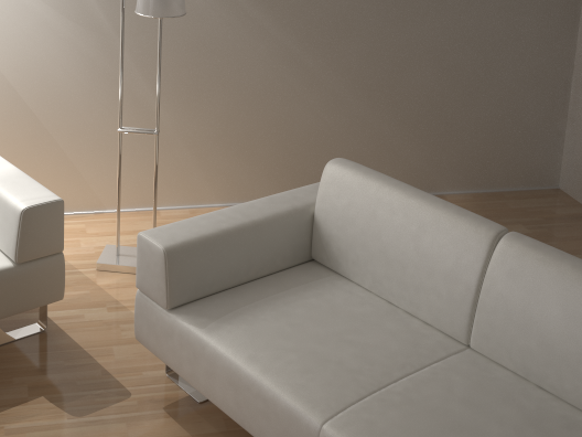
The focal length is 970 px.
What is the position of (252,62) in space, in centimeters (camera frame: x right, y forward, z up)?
(-18, 459, 74)

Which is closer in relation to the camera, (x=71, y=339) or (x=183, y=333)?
(x=183, y=333)

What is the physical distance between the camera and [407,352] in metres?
2.98

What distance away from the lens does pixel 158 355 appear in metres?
3.23

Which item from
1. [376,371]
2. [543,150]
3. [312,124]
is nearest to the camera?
[376,371]

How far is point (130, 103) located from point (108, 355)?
137 cm

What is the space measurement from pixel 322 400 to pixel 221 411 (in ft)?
2.24

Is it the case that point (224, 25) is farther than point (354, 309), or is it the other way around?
point (224, 25)

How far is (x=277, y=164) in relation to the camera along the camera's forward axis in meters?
4.85

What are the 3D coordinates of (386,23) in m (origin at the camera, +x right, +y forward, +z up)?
(0.47, 4.71, 0.95)

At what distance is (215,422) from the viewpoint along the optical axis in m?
3.29

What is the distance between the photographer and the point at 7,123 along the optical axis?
4365mm

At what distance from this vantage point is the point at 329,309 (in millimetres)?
3174

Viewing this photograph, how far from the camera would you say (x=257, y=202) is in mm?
3446

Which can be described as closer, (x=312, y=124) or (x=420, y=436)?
(x=420, y=436)

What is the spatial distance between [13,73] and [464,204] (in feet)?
7.72

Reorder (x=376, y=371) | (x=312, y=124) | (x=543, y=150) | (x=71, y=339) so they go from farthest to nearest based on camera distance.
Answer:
(x=543, y=150) > (x=312, y=124) > (x=71, y=339) > (x=376, y=371)

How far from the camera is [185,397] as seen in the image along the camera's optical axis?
134 inches

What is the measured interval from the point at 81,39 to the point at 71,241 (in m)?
0.91

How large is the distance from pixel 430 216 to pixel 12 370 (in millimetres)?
1532

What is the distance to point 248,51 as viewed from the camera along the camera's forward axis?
4.56 metres

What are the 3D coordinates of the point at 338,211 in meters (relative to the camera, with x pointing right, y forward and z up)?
(0.16, 3.37, 0.03)

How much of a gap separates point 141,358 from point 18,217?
691mm
